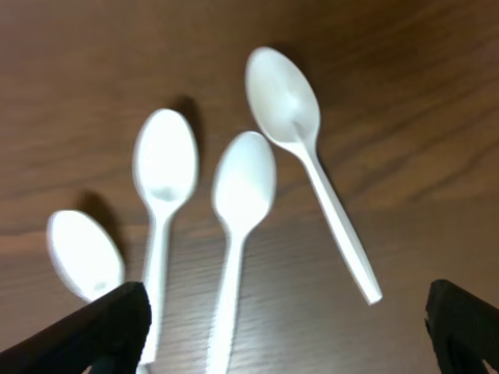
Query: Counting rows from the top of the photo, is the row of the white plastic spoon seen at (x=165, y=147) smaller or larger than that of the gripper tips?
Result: Smaller.
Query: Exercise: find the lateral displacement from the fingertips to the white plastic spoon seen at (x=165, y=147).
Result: 7.3 cm to the left.
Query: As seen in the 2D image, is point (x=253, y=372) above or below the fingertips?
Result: Below.
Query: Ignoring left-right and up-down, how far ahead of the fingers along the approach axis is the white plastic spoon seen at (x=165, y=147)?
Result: ~12.8 cm.
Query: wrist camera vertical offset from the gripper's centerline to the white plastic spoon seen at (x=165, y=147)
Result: 0.6 cm up.
